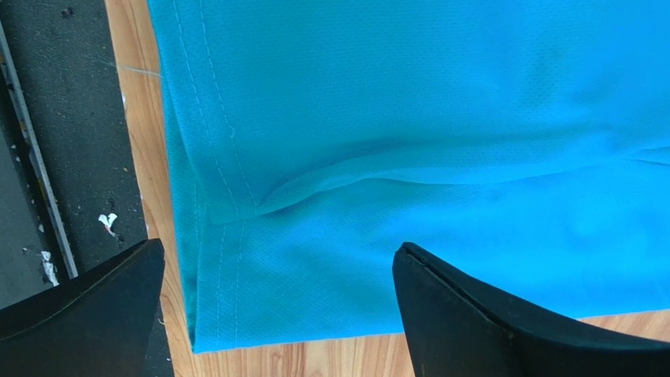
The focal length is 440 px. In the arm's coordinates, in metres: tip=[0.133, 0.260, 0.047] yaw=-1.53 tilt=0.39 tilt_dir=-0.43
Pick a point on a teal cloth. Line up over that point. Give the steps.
Teal cloth: pixel (459, 103)
Going straight down, the gripper lands at: (262, 202)
Offset right in the picture ≈ 0.077 m
Offset up in the picture ≈ 0.035 m
Picture right, in the arm's axes = (cos(yaw), sin(yaw)) = (cos(-1.53), sin(-1.53)) = (0.041, -0.999)
Picture up, in the arm's axes = (-sin(yaw), cos(yaw)) = (0.999, 0.041)
Move = offset right · picture right + offset up · picture up = 0.077 · (0.041, -0.999) + 0.035 · (0.999, 0.041) = (0.038, -0.075) m
New position = tip + move = (0.133, 0.260) + (0.038, -0.075) = (0.171, 0.185) m
Length of the move = √(0.038² + (-0.075)²) = 0.084 m
Lined up before the move (within 0.02 m)? 0.084 ≥ 0.02, so no
